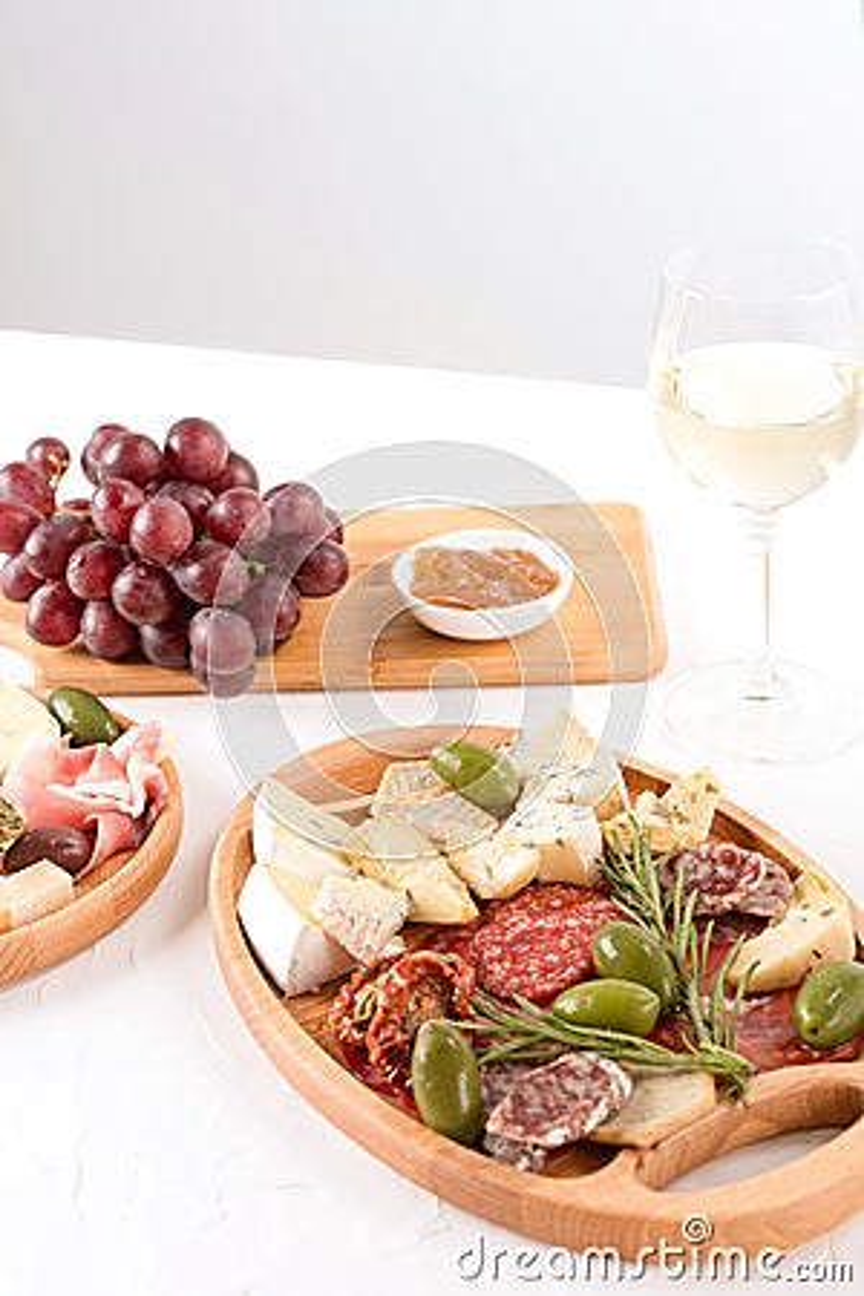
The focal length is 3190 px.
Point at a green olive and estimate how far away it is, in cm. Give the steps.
Position in the image: (447, 1081)
Opposite edges: (433, 1023), (462, 1141)
Size in pixels = sqrt((462 - 433)^2 + (1141 - 1023)^2) = 122 px
Real size: about 3.3 cm
Distance from the camera = focal length * real size / size in pixels = 3190 * 3.3 / 122 = 86.3 cm
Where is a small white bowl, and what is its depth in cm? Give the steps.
Position in the image: (485, 614)
Opposite edges: (398, 591), (571, 580)
Size in pixels = sqrt((571 - 398)^2 + (591 - 580)^2) = 173 px
Real size: about 6.3 cm
Distance from the camera = focal length * real size / size in pixels = 3190 * 6.3 / 173 = 116.2 cm
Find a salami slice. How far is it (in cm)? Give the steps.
Position in the image: (540, 940)
Opposite edges: (479, 977), (609, 900)
Size in pixels = sqrt((609 - 479)^2 + (977 - 900)^2) = 151 px
Real size: about 4.5 cm
Distance from the camera = focal length * real size / size in pixels = 3190 * 4.5 / 151 = 95.1 cm
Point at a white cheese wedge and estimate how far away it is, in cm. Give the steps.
Position in the image: (289, 931)
Opposite edges: (252, 868), (321, 983)
Size in pixels = sqrt((321 - 252)^2 + (983 - 868)^2) = 134 px
Real size: about 4.0 cm
Distance from the camera = focal length * real size / size in pixels = 3190 * 4.0 / 134 = 95.2 cm
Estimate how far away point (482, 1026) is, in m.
0.903
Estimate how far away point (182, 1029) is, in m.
0.940
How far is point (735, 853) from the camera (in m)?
0.977
